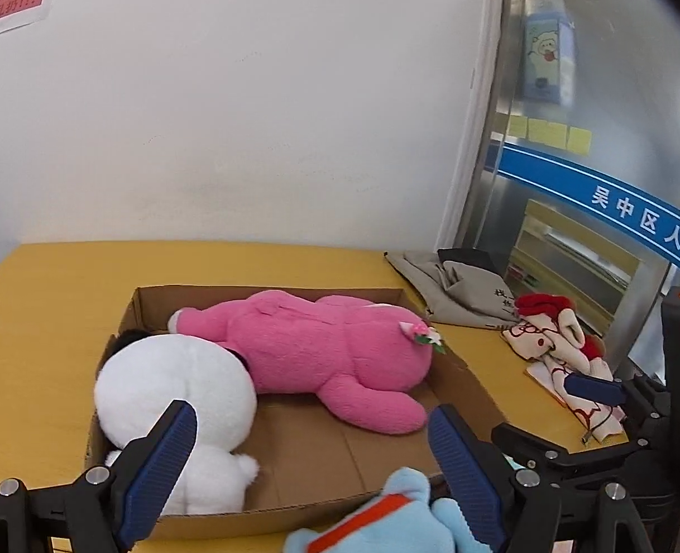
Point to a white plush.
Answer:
(180,387)

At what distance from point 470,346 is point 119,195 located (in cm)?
91.0

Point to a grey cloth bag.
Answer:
[454, 281]

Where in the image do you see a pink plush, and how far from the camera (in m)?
(325, 353), 0.402 m

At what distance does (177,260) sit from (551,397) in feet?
2.81

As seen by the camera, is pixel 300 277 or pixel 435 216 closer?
pixel 300 277

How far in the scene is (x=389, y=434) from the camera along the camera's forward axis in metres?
0.40

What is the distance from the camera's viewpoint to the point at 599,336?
68.1cm

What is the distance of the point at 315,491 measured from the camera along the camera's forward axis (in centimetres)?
30.6

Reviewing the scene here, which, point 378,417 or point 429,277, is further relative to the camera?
point 429,277

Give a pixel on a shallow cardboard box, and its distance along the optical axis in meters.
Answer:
(286, 508), 0.215 meters

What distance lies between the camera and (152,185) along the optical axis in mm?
762

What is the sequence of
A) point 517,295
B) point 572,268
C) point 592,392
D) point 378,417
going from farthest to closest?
point 517,295
point 572,268
point 378,417
point 592,392

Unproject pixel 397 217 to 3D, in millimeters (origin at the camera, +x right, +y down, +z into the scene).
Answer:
(178, -185, 1048)

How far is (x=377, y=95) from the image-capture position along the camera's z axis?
33.59 inches

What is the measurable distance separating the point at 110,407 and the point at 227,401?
107mm

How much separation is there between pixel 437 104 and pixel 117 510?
43.18 inches

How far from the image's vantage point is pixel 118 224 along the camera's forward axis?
767mm

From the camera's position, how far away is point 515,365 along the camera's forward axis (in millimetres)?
625

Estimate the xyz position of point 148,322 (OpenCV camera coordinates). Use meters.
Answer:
(-0.291, 0.066, 0.463)

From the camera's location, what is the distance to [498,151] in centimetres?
101.0
